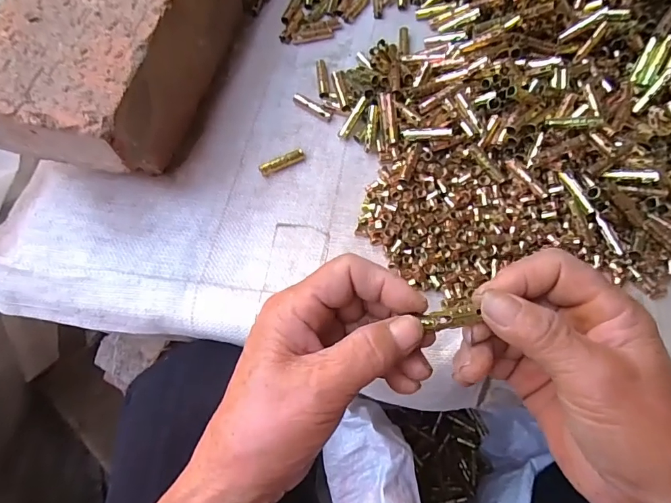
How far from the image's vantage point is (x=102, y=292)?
325 millimetres

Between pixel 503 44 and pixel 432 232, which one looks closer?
pixel 432 232

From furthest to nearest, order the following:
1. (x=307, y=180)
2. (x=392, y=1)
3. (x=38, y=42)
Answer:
(x=392, y=1)
(x=307, y=180)
(x=38, y=42)

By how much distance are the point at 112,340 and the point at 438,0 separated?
1.581 feet

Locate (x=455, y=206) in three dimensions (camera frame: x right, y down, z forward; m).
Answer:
(0.094, -0.035, 0.342)

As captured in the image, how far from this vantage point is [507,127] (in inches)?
13.87

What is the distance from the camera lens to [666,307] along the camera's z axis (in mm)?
323

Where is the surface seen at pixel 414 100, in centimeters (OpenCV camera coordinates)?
(6.6, -12.7, 36.7)

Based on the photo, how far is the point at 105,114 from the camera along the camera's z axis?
0.267m

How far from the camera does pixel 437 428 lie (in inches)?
24.10

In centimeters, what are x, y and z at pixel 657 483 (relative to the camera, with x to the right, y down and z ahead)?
(12.8, 9.3, 17.4)

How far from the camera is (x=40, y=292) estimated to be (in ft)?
1.084

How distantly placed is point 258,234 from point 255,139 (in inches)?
3.67

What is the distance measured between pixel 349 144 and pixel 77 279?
240 mm

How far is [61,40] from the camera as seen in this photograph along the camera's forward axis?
11.36 inches

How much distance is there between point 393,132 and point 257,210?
5.18 inches

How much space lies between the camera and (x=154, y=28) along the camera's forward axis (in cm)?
29.7

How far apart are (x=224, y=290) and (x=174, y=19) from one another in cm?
20.0

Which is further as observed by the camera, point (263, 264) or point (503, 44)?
point (503, 44)

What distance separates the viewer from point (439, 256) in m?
0.324

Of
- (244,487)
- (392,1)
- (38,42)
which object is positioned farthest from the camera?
(392,1)

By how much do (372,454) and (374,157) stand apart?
9.53 inches

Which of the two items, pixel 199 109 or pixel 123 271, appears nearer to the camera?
pixel 123 271
